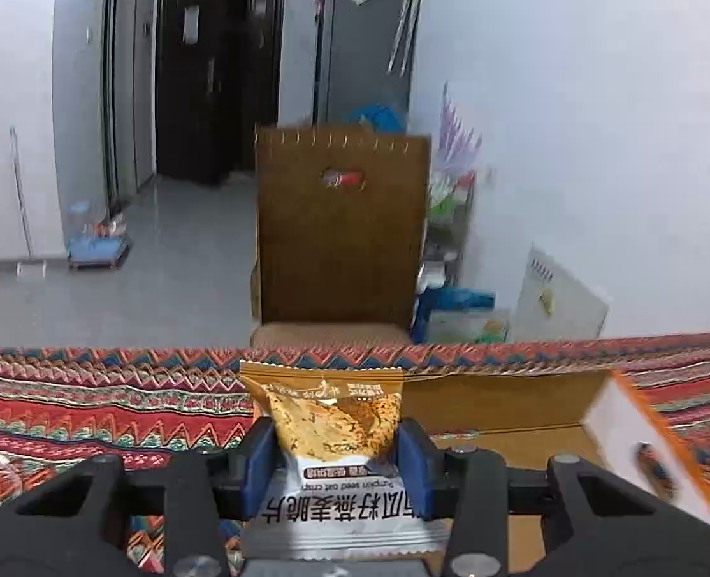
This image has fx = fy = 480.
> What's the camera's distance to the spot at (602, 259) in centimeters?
Seen from the camera, the spot at (602, 259) lies at a depth of 113.9 centimeters.
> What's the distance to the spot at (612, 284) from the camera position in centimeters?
The spot at (612, 284) is at a depth of 110.1 centimeters.
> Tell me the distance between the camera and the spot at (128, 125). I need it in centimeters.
The z-distance from the camera to the spot at (128, 125) is 347.0 centimeters.
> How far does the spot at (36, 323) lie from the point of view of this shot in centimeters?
The spot at (36, 323) lies at roughly 184.2 centimeters from the camera.
